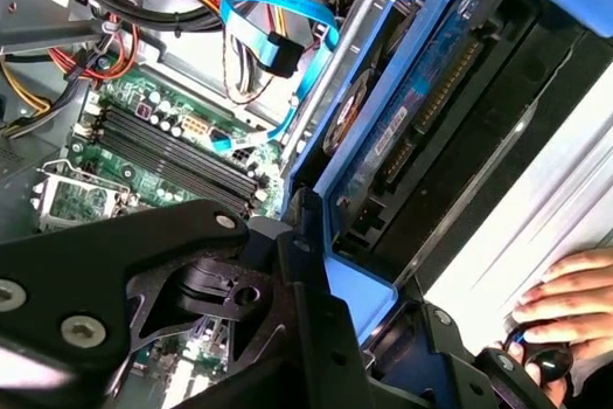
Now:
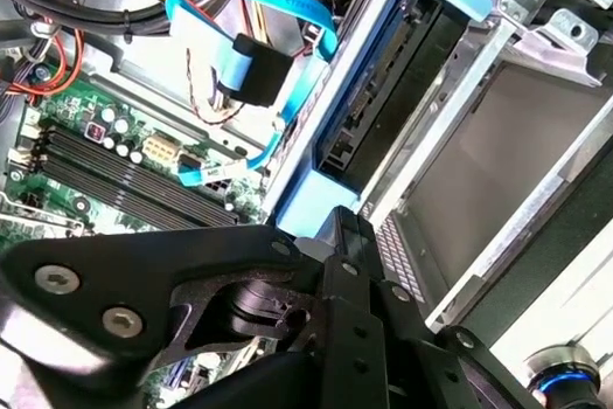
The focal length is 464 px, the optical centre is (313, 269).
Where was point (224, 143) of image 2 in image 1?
[247, 121]
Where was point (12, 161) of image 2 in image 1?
[76, 134]
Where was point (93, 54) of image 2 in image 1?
[145, 48]
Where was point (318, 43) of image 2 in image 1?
[324, 38]
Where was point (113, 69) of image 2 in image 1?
[159, 60]
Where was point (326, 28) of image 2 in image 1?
[330, 26]
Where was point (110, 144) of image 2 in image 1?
[155, 120]
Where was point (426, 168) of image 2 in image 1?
hidden
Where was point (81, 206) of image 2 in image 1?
[128, 173]
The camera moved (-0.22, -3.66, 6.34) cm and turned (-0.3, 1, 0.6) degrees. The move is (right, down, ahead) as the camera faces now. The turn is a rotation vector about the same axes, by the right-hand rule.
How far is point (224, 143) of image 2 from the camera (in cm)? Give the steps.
Match in image 1: (247, 121)
Lens distortion: small
Without the rotation = (247, 121) rotated by (0.3, -1, -0.6) degrees = (237, 119)
Parallax in y = 119 - 143 = -24 px
Pixels from centre = 119 - 269 = -150 px
Depth = (focal length * move down - pixels from centre * move ahead) / parallax = (464 * (-3.66) - (-150) * 6.34) / (-24) = (-1698.24 - (-951)) / (-24) = -747.24 / (-24) = 31.1 cm
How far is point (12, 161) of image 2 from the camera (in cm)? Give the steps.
Match in image 1: (76, 134)
Lens distortion: small
Without the rotation = (76, 134) rotated by (0.3, -1, -0.6) degrees = (64, 133)
Parallax in x = 64 - 12 = 52 px
Pixels from centre = 64 - 313 = -249 px
Depth = (focal length * move right - pixels from centre * move ahead) / parallax = (464 * (-0.22) - (-249) * 6.34) / 52 = (-102.08 - (-1578.66)) / 52 = 1476.58 / 52 = 28.4 cm
